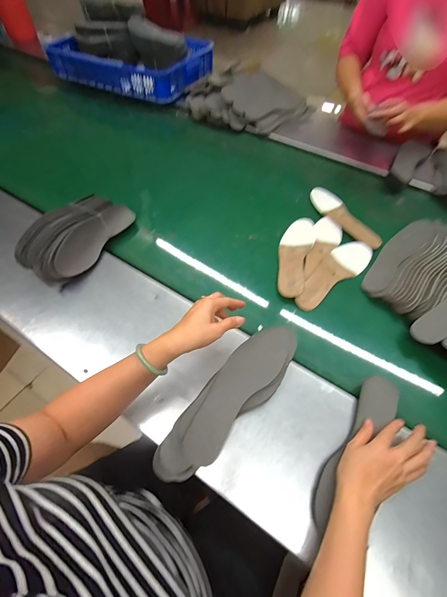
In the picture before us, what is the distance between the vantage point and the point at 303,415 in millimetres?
479

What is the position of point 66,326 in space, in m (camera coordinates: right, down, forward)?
(-0.318, 0.056, 0.574)

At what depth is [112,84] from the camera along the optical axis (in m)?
1.16

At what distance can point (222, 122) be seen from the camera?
1026mm

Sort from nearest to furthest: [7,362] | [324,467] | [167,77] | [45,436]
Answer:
[45,436], [324,467], [167,77], [7,362]

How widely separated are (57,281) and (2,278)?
164 mm

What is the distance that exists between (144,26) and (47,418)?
1.63 metres

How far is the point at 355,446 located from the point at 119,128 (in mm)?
1505

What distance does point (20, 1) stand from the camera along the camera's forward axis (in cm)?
152.2

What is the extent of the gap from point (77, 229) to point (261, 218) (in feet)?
1.51

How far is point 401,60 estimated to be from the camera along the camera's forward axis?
83.0 centimetres

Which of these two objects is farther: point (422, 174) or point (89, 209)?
point (422, 174)

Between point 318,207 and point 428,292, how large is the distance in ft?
1.16

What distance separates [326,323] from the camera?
0.62 meters

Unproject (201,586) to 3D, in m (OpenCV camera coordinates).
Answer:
(-0.028, 0.369, 0.364)

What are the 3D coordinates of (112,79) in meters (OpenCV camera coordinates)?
(-0.446, -0.878, 1.140)

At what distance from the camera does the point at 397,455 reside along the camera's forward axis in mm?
401

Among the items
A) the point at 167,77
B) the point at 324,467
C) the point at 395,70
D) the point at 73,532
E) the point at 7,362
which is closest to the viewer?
the point at 73,532

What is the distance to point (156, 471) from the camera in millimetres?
433

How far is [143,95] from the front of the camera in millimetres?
1132

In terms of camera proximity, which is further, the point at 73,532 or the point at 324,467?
the point at 324,467

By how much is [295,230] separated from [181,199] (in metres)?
0.77

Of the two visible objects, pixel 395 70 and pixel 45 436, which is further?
pixel 395 70
